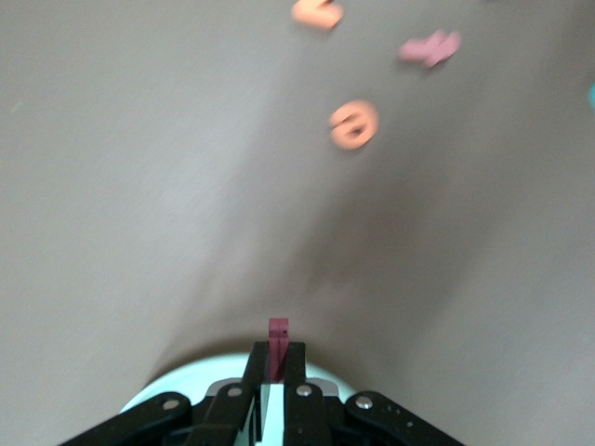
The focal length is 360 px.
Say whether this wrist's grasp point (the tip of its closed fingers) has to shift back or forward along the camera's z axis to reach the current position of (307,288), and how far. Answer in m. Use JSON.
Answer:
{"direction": "forward", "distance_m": 0.076}

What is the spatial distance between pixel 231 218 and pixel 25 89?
14.1cm

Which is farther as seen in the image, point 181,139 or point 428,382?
point 428,382

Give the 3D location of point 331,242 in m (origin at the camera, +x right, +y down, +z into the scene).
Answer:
(0.020, 0.010, 0.236)

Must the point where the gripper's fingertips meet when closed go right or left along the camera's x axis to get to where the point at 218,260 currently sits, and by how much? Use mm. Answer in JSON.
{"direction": "left", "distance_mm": 42}

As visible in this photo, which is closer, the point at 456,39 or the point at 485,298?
the point at 456,39

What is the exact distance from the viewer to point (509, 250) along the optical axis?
0.799 feet

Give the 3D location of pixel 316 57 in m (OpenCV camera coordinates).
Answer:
(0.010, -0.103, 0.216)

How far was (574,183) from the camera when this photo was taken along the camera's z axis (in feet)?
0.782

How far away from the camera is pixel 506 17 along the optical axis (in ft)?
0.717

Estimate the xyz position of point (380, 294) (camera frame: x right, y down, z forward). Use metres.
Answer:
(0.054, 0.045, 0.244)

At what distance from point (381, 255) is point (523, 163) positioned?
11.1 centimetres

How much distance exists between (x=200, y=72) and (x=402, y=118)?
0.126 m

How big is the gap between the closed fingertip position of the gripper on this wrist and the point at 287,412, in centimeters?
6.1

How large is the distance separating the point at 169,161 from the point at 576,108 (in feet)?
0.858

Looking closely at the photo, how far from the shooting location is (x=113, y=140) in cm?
21.8

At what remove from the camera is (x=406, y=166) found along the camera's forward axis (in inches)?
9.07

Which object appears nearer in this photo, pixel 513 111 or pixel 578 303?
pixel 513 111

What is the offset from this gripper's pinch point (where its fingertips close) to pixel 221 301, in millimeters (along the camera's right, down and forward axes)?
(-42, -13, 74)

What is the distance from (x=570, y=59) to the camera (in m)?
0.225

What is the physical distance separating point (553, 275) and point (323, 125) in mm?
190

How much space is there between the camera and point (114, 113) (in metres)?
0.215

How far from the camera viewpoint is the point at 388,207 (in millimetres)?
234

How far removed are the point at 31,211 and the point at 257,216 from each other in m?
0.140

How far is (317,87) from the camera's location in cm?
21.9
